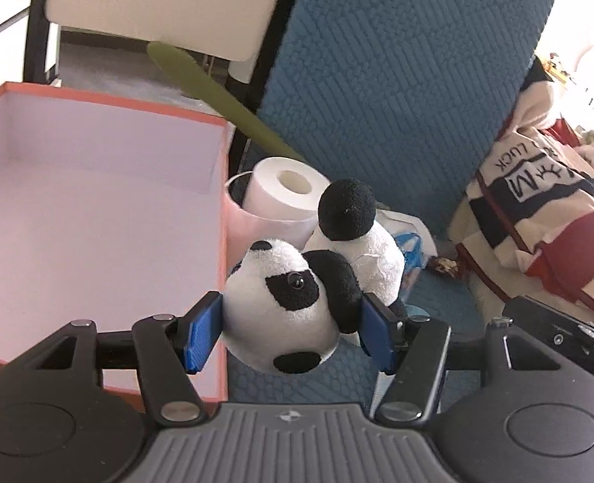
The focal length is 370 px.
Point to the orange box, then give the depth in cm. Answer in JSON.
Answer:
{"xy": [222, 259], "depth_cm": 27.7}

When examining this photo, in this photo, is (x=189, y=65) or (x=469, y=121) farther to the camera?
(x=469, y=121)

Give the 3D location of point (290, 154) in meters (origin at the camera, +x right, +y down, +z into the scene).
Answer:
(-0.008, -0.106, 0.450)

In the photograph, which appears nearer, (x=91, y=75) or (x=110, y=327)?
(x=110, y=327)

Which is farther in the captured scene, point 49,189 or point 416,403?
point 49,189

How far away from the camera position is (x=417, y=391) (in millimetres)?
70

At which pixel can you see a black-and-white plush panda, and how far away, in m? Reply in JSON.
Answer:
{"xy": [293, 293], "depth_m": 0.130}

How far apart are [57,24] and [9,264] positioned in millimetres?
306

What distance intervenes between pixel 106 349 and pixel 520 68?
578mm

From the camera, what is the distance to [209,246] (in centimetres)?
42.9

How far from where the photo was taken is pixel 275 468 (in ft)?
0.17

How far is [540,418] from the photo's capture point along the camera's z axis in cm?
5.3

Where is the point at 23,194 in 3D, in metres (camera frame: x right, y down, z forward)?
(-0.335, -0.051, 0.371)

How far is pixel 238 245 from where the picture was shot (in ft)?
1.21

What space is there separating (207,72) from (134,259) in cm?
23.8

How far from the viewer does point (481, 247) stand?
52.8 centimetres

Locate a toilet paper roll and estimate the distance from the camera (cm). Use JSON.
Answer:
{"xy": [286, 192], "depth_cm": 38.8}

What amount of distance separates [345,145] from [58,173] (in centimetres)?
38.6

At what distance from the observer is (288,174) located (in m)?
0.42

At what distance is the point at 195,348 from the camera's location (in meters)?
0.10
